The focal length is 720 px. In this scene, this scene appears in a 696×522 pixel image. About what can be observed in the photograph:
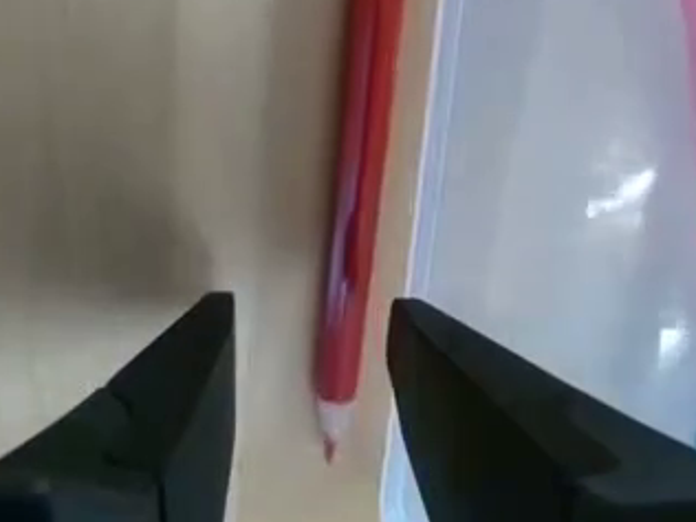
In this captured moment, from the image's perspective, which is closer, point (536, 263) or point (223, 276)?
point (223, 276)

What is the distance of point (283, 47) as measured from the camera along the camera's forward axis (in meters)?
0.102

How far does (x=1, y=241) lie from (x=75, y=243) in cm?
1.0

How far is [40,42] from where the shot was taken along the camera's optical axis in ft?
0.274

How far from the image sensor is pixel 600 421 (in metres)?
0.074

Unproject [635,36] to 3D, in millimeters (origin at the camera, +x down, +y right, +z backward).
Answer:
(-42, 53, -141)

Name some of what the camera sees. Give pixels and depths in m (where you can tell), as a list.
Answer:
- red pencil [364, 111]: 0.110 m
- clear bin [589, 201]

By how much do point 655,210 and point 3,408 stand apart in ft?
0.449

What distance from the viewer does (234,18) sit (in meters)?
0.096

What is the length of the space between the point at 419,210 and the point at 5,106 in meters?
0.074

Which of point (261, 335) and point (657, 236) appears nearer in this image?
point (261, 335)

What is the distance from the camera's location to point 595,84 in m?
0.141

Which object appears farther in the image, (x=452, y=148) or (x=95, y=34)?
(x=452, y=148)

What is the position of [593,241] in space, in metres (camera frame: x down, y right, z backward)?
(-0.004, 0.050, -0.159)

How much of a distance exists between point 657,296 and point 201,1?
132 mm

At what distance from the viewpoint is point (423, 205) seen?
0.132 m

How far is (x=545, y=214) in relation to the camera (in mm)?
148

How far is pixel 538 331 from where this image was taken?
0.162 m
